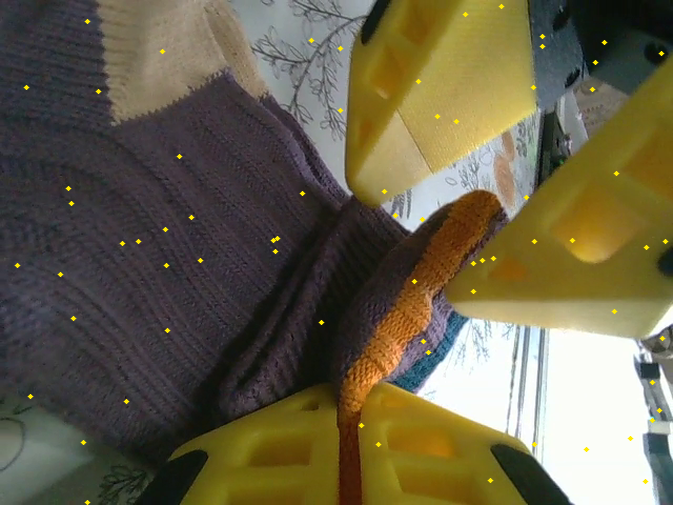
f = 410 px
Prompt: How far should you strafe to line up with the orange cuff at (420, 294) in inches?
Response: Right 0.6 inches.

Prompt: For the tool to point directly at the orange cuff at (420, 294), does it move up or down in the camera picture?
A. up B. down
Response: A

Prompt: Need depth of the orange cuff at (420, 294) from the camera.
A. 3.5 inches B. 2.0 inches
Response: A

